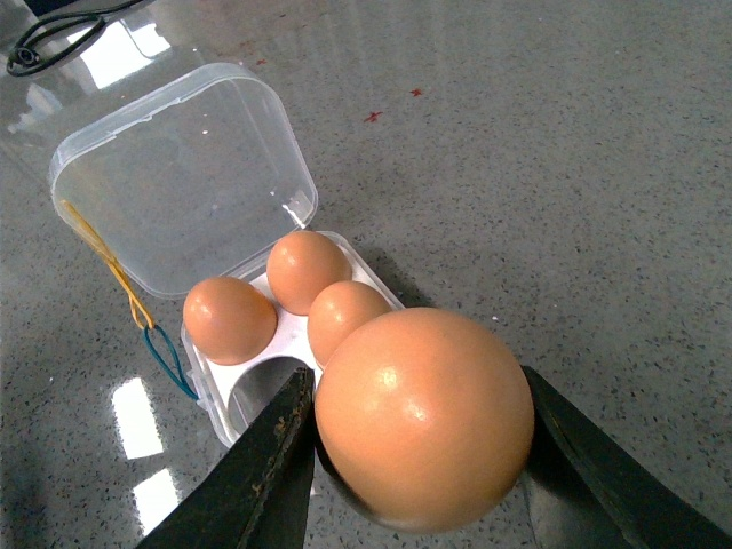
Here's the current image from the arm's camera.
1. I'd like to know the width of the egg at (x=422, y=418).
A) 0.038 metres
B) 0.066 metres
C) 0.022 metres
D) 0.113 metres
A) 0.038 metres
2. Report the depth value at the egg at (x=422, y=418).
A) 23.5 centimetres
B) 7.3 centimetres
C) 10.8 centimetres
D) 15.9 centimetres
B) 7.3 centimetres
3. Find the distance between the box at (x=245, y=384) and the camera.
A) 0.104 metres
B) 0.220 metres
B) 0.220 metres
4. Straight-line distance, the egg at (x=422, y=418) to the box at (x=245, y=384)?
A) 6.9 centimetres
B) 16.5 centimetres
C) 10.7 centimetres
B) 16.5 centimetres
